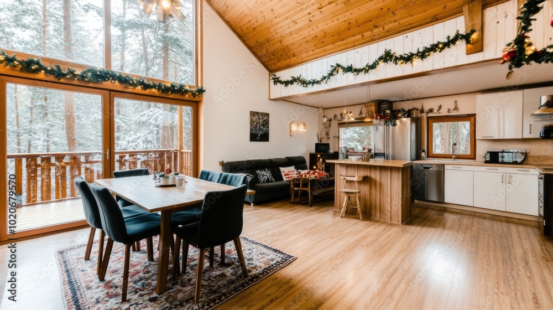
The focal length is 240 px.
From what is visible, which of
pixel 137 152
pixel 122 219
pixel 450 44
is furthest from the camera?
pixel 137 152

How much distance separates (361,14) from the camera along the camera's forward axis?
3.99 metres

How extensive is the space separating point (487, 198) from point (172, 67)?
645cm

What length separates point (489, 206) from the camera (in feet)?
14.3

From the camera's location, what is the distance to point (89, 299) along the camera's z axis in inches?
76.7

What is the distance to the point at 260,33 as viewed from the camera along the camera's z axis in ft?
17.3

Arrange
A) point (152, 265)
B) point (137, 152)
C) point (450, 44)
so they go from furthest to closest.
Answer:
1. point (137, 152)
2. point (450, 44)
3. point (152, 265)

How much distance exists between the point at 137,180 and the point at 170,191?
0.98 metres

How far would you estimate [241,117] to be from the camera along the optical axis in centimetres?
571

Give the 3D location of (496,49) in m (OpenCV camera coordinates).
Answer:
(2.93, -1.41, 3.15)

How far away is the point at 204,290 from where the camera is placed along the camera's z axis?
2.07 m

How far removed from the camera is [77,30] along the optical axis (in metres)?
3.62

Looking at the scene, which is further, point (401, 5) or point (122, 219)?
point (401, 5)

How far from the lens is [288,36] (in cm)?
502

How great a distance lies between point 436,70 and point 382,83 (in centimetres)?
92

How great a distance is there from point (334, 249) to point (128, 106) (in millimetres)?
4054

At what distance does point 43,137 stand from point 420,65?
228 inches

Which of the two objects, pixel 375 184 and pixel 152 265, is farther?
pixel 375 184

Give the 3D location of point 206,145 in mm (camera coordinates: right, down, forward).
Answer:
(-1498, -207, 5062)

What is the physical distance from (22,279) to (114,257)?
2.36 ft

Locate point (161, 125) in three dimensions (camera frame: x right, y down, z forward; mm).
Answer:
(-2220, -562, 4574)

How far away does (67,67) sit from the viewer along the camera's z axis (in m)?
3.43

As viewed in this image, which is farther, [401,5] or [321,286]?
[401,5]
